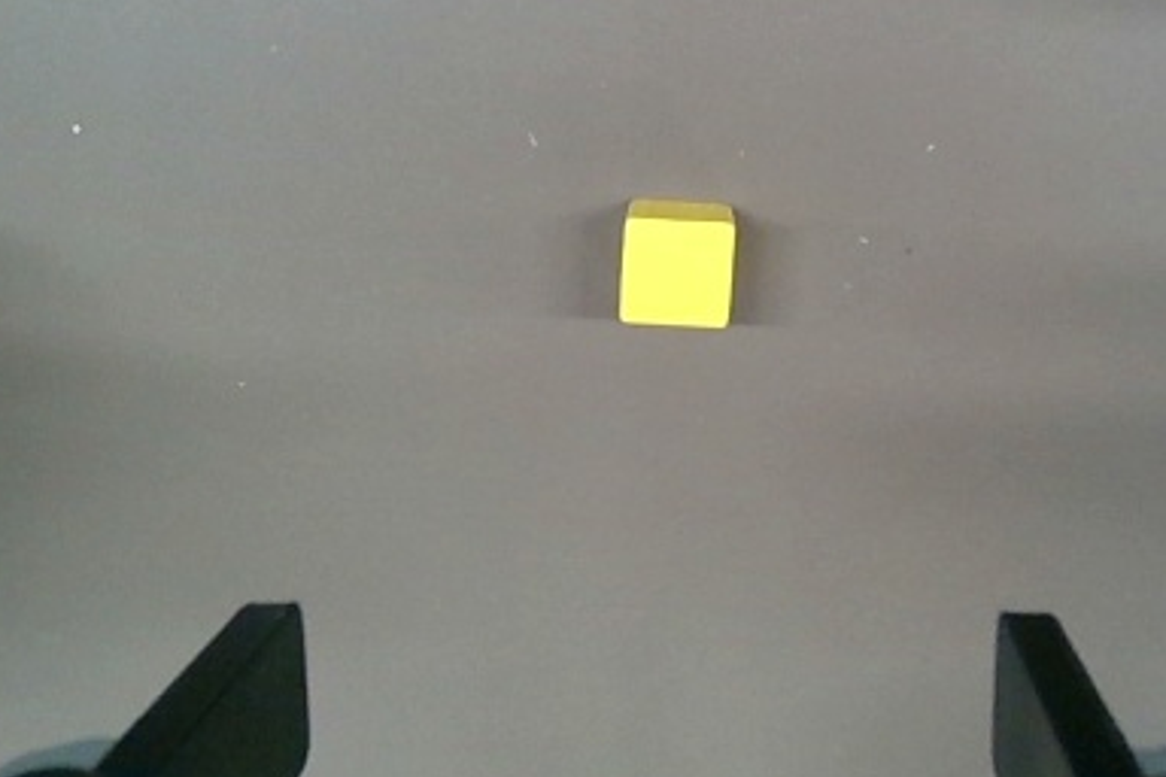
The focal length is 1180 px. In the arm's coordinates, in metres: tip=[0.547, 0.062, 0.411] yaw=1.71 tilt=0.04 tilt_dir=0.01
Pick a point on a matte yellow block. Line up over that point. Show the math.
Matte yellow block: at (678, 268)
Where the gripper would land: (712, 209)
Offset right in the picture ≈ -0.015 m
Offset up in the picture ≈ -0.023 m
Picture right, in the arm's axes = (cos(yaw), sin(yaw)) = (cos(1.71), sin(1.71)) = (-0.139, 0.990)
Picture up, in the arm's axes = (-sin(yaw), cos(yaw)) = (-0.990, -0.139)
Move = offset right × picture right + offset up × picture up = -0.015 × (-0.139, 0.990) + (-0.023) × (-0.990, -0.139) = (0.025, -0.012) m
Goal = tip + move = (0.547, 0.062) + (0.025, -0.012) = (0.572, 0.050) m
Length of the move = √(0.025² + (-0.012)²) = 0.028 m
Lined up before moving (within 0.02 m)? 0.028 ≥ 0.02, so no
